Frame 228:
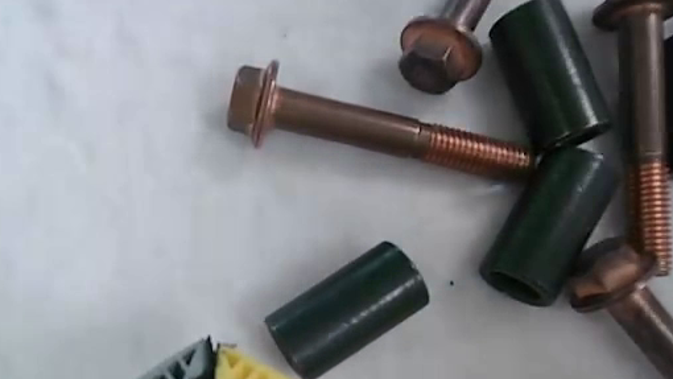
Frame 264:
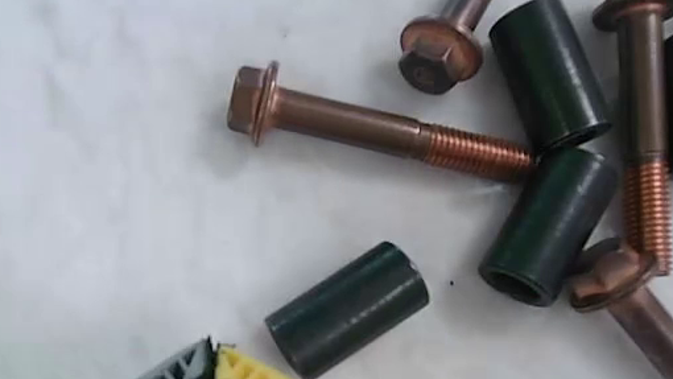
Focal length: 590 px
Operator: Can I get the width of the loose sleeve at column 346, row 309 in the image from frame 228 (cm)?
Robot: 1.8 cm
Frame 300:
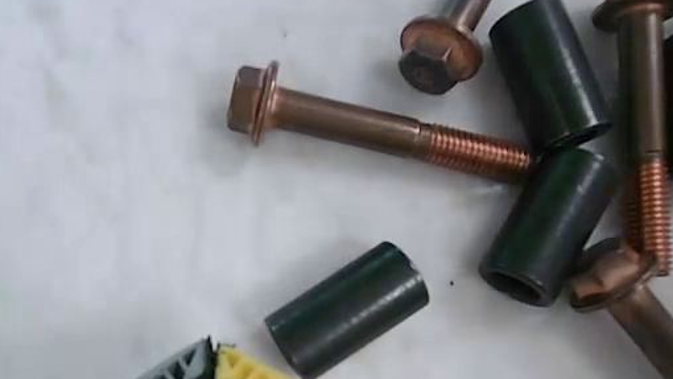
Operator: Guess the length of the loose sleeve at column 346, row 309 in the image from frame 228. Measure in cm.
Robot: 3.6 cm
